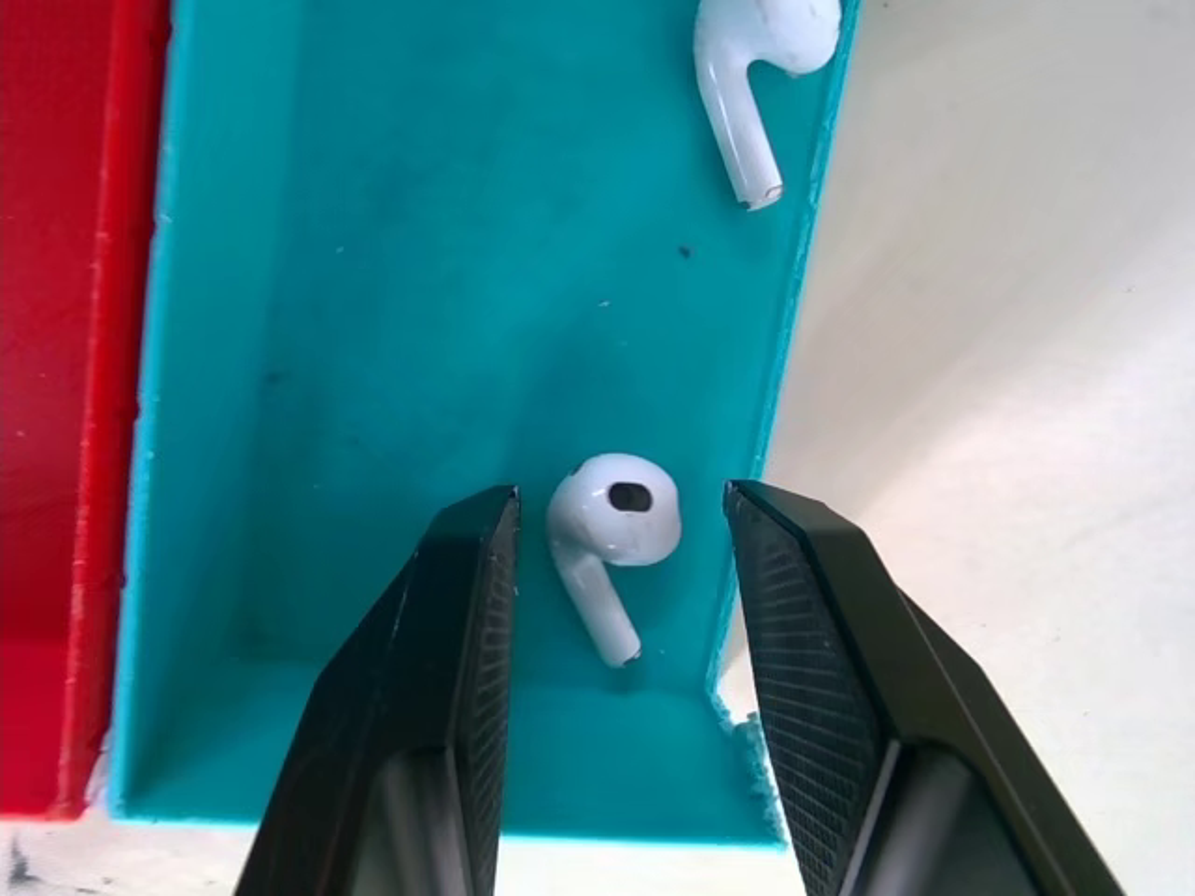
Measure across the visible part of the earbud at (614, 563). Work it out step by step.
Actual size ≈ 3.5 cm
Endpoints: (614, 454), (614, 667)
Apparent size = 667 - 454 = 213 px
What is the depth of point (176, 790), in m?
0.089
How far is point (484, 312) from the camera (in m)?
0.114
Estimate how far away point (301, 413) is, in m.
0.113
